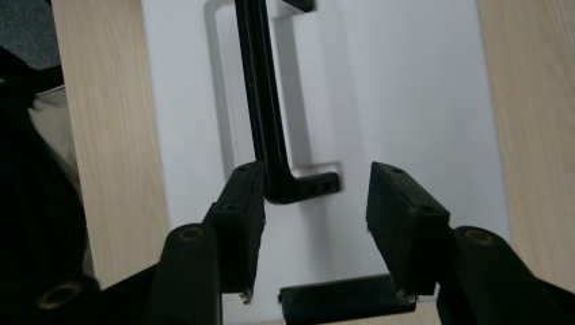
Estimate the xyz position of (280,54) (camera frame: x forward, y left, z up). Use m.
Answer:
(0.152, 0.004, 0.056)

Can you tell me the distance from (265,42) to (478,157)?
4.80 inches

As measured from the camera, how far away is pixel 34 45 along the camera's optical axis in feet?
3.22

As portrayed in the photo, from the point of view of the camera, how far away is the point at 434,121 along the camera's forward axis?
14.9 centimetres

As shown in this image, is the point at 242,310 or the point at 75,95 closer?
the point at 242,310

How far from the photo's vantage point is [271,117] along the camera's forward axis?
14.3 centimetres

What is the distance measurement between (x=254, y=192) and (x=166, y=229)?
0.25 m

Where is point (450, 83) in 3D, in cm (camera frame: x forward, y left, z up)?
(14.9, -8.3, 4.0)

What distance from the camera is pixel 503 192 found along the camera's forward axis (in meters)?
0.15

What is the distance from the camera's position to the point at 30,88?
395 millimetres

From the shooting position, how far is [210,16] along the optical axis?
15.3cm

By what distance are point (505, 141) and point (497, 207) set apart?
18.5 centimetres

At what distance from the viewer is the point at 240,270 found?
0.247 ft

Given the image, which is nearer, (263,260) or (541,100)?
(263,260)

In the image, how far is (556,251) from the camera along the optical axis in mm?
289

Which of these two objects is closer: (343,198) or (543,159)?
(343,198)

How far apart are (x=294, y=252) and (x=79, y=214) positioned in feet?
1.17

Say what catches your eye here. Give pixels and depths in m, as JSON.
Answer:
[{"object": "black handle", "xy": [262, 102], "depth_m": 0.142}]
